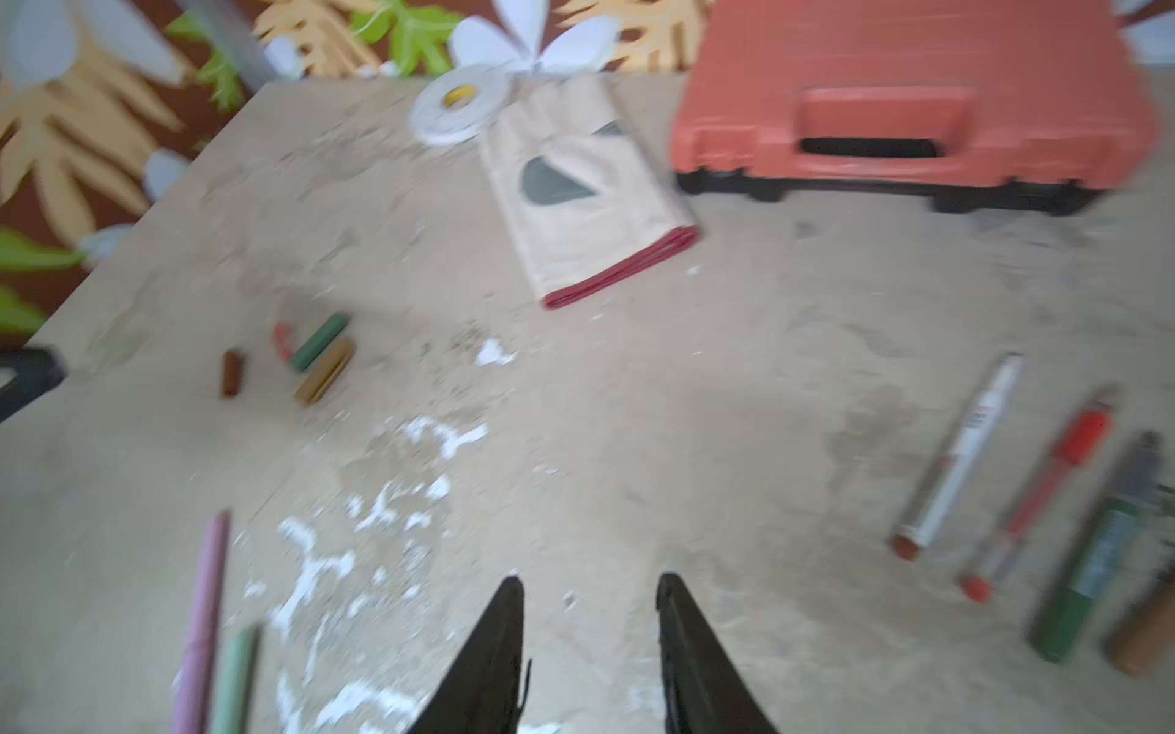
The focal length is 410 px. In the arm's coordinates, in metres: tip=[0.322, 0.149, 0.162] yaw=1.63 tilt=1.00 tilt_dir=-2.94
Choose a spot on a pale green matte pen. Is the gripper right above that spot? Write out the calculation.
Pale green matte pen: at (234, 681)
Going straight down, the gripper lands at: (645, 614)
Error right in the picture ≈ -0.247 m
Error up in the picture ≈ -0.035 m
Picture right, in the arm's axes = (cos(yaw), sin(yaw)) = (cos(1.63), sin(1.63)) = (-0.059, 0.998)
Picture up, in the arm's axes = (-sin(yaw), cos(yaw)) = (-0.998, -0.059)
Move = error right * picture right + error up * picture up = -0.247 * (-0.059, 0.998) + (-0.035) * (-0.998, -0.059) = (0.050, -0.244) m
New position = tip + move = (0.322, 0.149) + (0.050, -0.244) = (0.372, -0.095) m
Length of the move = sqrt(0.050^2 + (-0.244)^2) = 0.249 m
Lined up (within 0.02 m)? 0.249 >= 0.02, so no
